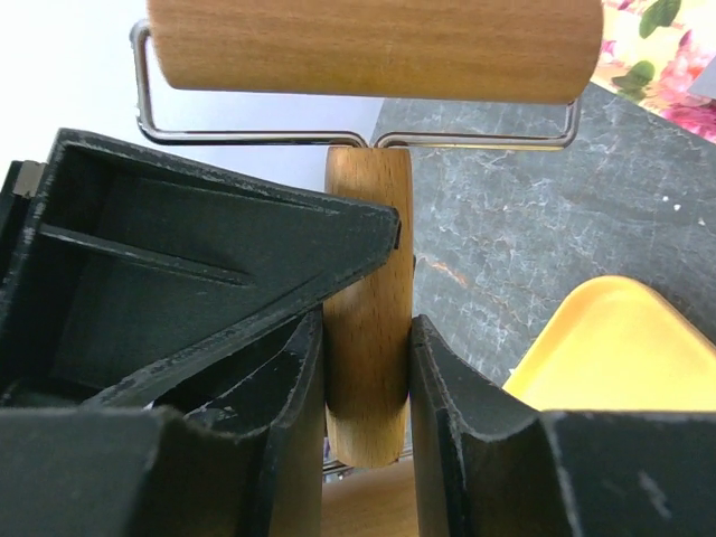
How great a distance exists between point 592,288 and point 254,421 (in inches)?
8.01

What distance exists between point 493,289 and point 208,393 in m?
0.214

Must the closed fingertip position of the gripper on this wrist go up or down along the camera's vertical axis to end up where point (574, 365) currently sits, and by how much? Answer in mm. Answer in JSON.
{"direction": "down", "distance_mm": 32}

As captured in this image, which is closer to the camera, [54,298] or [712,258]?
[54,298]

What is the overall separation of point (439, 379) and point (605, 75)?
214mm

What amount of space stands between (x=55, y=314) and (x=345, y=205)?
0.242 feet

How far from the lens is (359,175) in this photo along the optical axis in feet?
0.380

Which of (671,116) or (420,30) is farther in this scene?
(671,116)

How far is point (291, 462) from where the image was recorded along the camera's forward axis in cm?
6.8

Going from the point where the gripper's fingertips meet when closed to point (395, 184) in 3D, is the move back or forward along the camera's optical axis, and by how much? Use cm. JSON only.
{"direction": "back", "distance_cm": 3.2}

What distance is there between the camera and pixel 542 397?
26.0 cm

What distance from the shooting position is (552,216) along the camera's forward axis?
0.276 meters

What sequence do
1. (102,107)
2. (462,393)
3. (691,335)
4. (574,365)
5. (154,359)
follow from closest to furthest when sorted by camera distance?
(462,393) → (154,359) → (691,335) → (574,365) → (102,107)

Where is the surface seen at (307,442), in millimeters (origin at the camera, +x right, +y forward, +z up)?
(-9, 83, -30)

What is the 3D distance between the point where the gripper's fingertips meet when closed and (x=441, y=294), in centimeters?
23.8

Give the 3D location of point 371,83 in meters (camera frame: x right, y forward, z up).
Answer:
(0.003, 0.102, 0.039)

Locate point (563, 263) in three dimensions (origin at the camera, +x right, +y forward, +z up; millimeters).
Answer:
(114, 264, 3)

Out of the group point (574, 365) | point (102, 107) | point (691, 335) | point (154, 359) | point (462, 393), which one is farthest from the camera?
point (102, 107)

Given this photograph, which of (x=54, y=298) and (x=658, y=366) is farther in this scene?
(x=658, y=366)

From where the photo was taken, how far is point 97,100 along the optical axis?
1.864 feet

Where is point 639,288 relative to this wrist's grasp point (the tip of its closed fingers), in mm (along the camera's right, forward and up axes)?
(119, 56, 9)

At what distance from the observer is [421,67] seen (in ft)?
0.326

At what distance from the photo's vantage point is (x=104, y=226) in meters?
0.123

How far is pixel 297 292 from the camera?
4.39 inches

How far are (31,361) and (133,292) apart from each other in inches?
1.06

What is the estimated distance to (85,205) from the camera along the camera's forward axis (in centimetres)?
11.9
